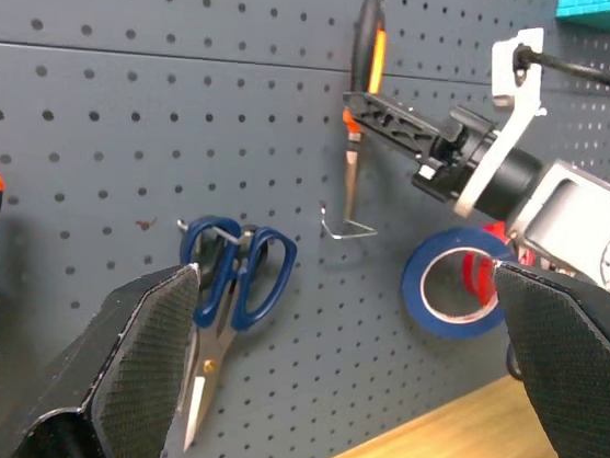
By my estimate, the bare metal hook at (337, 237) is 38cm from the camera.
The distance between the lens and pixel (216, 332) is 32cm.
Pixel (49, 411) lies at roughly 6cm from the camera.
Of pixel (371, 346) and pixel (84, 367), the one farther from the camera is pixel (371, 346).
The depth of pixel (425, 366) minus the depth of pixel (196, 48) comes out to 22cm.
